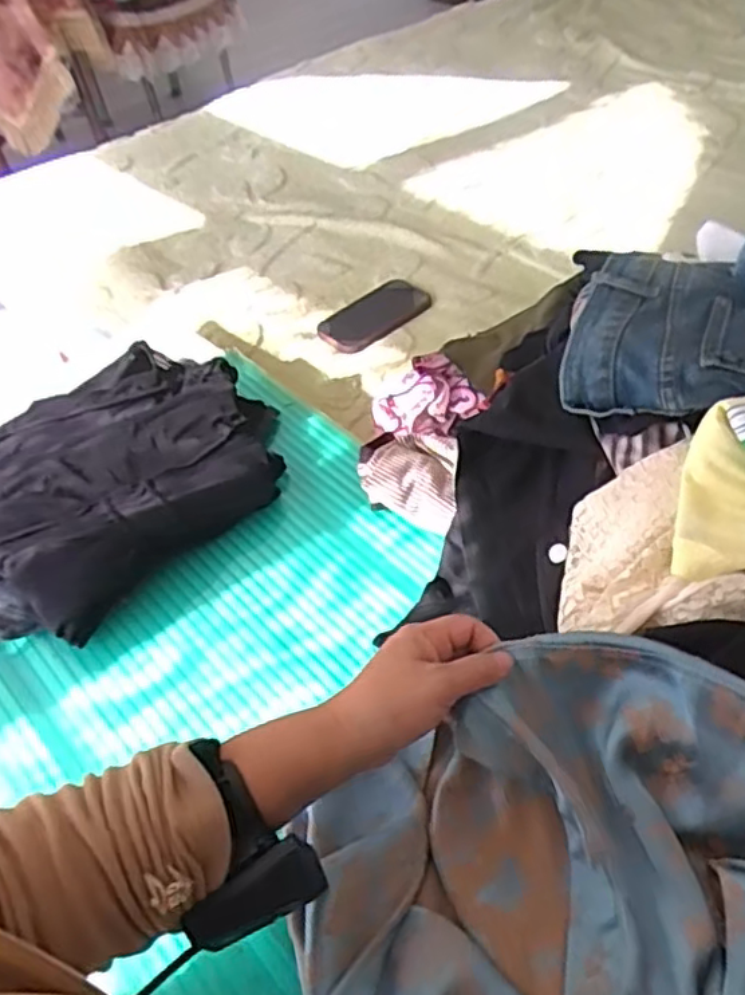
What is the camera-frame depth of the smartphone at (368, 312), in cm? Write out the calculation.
Edge pixels: (328, 344), (422, 288)
Physical size parallel to the image plane ≈ 14.1 cm
Size in the image = √((422 − 328)² + (344 − 288)²) = 109 px
Focal length ≈ 770 px
Depth = focal length × physical size ÷ size in the image = 770 × 14.1 ÷ 109 = 99.6 cm
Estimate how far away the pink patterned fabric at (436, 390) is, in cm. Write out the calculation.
Edge pixels: (380, 432), (455, 364)
Physical size parallel to the image plane ≈ 11.3 cm
Size in the image = √((455 − 380)² + (432 − 364)²) = 101 px
Depth = focal length × physical size ÷ size in the image = 770 × 11.3 ÷ 101 = 86.1 cm
